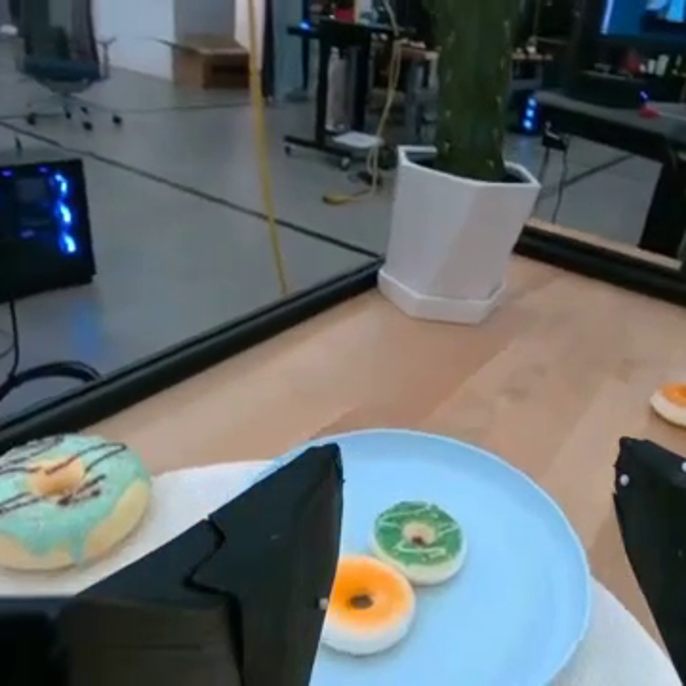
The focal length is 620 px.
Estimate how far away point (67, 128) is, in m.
4.344
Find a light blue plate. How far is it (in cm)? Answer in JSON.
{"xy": [502, 618], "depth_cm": 30.7}
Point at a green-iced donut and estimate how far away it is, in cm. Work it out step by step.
Position in the image: (418, 542)
Edges: (382, 513), (458, 568)
Size in the image = √((458 − 382)² + (568 − 513)²) = 94 px
Actual size ≈ 4.9 cm
Distance = focal length × actual size ÷ size in the image = 620 × 4.9 ÷ 94 = 32.3 cm
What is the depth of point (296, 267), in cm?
273.4
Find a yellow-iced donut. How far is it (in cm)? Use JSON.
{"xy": [685, 406], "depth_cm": 48.3}
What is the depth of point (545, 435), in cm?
45.5
